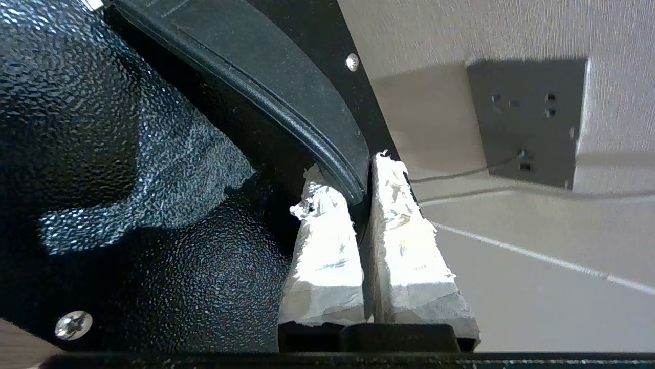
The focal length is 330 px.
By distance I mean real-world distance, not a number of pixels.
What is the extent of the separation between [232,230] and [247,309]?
3.8cm

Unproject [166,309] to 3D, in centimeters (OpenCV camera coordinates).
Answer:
(-6.0, 4.6, 12.1)

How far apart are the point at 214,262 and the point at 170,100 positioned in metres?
0.063

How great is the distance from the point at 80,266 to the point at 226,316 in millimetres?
59

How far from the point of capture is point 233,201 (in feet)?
0.437

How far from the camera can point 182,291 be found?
0.124 meters

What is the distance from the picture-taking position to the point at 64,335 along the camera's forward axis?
10.1cm

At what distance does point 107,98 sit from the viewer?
0.101 meters

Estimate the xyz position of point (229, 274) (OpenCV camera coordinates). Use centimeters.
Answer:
(-4.1, 3.7, 13.6)

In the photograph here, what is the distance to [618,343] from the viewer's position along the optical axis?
437 mm

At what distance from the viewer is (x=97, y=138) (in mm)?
101

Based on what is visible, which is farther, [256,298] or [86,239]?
[256,298]

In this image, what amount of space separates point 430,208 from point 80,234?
20.45 inches

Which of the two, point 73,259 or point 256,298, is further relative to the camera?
point 256,298

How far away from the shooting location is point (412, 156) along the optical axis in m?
0.460

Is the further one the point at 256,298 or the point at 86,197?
the point at 256,298

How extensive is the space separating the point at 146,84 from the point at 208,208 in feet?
0.158

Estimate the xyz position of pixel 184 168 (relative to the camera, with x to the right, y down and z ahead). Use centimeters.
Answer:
(-5.2, -0.6, 11.8)

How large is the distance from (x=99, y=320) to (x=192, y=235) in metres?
0.039

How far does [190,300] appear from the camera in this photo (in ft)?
0.416

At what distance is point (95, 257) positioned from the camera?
0.104 meters

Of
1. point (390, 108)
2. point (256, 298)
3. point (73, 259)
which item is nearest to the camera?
point (73, 259)

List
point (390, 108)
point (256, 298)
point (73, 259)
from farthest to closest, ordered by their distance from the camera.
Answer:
point (390, 108) > point (256, 298) > point (73, 259)
